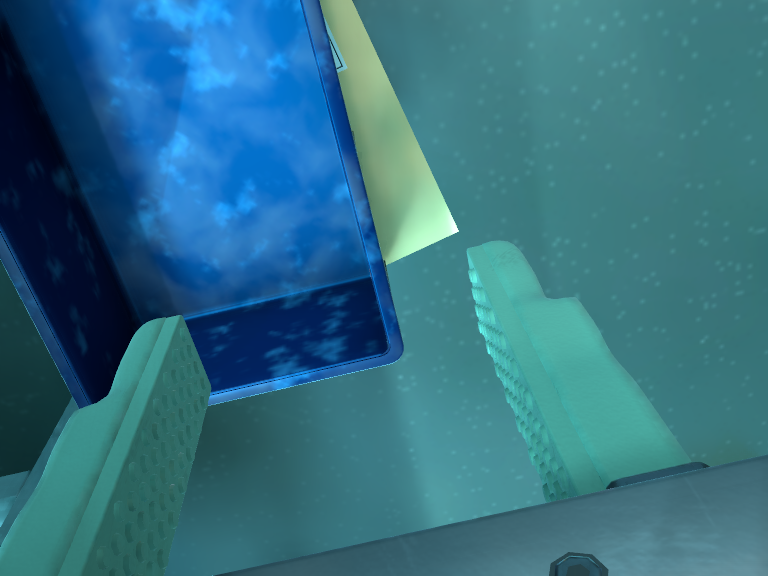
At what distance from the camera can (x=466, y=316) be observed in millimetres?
887

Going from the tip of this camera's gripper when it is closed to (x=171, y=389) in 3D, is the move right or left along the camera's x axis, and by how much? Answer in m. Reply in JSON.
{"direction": "left", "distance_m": 0.029}

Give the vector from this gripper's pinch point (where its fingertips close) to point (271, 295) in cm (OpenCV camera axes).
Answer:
(-7.2, -0.1, 36.2)

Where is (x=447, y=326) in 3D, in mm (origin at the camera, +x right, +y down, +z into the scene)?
(81, 49, 892)

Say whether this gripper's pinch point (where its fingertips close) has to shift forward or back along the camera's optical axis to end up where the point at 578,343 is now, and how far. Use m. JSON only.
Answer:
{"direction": "back", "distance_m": 0.046}

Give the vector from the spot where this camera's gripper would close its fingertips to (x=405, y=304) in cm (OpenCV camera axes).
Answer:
(3.8, 1.4, 72.0)

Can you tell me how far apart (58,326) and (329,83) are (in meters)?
0.210

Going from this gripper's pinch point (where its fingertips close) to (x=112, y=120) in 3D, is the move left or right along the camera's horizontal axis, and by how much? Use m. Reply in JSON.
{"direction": "left", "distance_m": 0.164}

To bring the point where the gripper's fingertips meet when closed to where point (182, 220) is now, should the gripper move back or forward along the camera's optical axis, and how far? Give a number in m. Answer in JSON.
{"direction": "forward", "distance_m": 0.331}

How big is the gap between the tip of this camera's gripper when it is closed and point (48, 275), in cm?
31.2

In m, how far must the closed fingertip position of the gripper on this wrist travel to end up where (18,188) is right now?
0.317

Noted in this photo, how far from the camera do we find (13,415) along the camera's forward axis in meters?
0.903

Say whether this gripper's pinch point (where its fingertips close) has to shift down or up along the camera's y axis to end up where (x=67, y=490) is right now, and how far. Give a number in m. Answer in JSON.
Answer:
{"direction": "down", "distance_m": 0.023}

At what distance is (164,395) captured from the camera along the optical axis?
0.127 metres

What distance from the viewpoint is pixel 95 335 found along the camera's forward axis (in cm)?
44.6

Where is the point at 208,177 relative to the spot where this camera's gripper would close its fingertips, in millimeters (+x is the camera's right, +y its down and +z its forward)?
(-108, -81, 319)

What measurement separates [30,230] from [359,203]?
0.189m

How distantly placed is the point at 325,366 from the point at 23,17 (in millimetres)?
277

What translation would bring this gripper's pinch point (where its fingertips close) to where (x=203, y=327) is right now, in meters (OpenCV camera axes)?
(-0.119, 0.021, 0.350)

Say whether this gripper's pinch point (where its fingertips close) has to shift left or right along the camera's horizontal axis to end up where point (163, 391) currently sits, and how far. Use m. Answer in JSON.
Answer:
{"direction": "left", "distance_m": 0.030}
